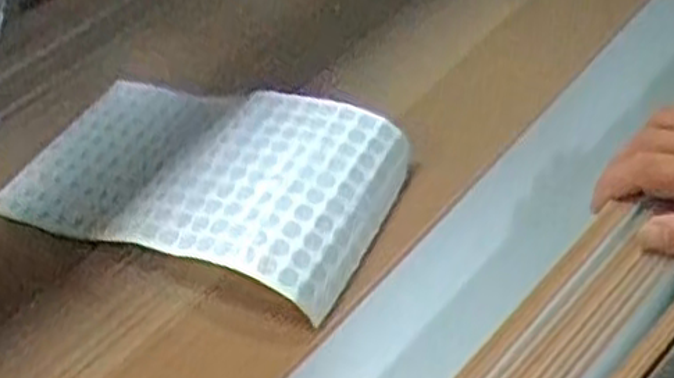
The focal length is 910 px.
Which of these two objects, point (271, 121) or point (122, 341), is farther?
point (271, 121)

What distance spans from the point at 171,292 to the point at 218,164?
75mm

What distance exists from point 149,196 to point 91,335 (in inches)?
3.18

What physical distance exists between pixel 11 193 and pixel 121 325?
13.1 centimetres

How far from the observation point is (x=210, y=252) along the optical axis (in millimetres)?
438

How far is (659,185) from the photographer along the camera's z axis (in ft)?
1.45

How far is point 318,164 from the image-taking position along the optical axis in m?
0.47

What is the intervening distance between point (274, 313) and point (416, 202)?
0.11 metres

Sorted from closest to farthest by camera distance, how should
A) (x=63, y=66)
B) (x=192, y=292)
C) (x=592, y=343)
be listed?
(x=592, y=343) < (x=192, y=292) < (x=63, y=66)

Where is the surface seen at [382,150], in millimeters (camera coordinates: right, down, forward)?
(24, -20, 480)

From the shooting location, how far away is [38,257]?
1.588 feet

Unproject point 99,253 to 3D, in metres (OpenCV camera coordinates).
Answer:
(-0.124, 0.034, 0.479)

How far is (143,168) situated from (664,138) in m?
0.28

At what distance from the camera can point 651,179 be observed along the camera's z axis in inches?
17.54

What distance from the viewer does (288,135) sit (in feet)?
1.61

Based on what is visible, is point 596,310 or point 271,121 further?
point 271,121

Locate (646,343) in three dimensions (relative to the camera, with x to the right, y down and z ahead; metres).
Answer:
(0.139, 0.069, 0.401)

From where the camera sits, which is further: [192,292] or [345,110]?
[345,110]

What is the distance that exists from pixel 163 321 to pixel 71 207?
0.10 meters

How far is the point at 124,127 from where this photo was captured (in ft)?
1.82

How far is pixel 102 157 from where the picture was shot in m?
0.53

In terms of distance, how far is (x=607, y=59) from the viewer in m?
0.53

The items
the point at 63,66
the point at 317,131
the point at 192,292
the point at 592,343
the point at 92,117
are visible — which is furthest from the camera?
the point at 63,66
